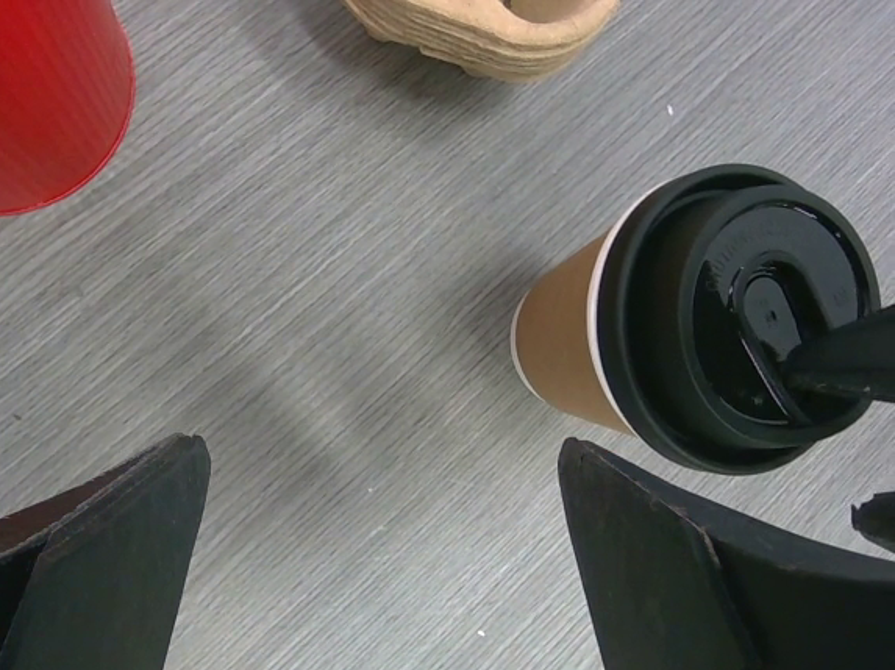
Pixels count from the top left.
**Left of the end effector or right of it, where's the coffee cup located at [661, 335]?**
right

**how far ahead of the gripper tips is the red cup located at [14, 89] along its axis
(in millimetres)**
approx. 83mm

**lateral delta fingertips to the red cup located at [14, 89]
(in millimetres)**
98mm left

**How far does the camera sit from the coffee cup located at [661, 335], in millimetres?**
approx. 160mm

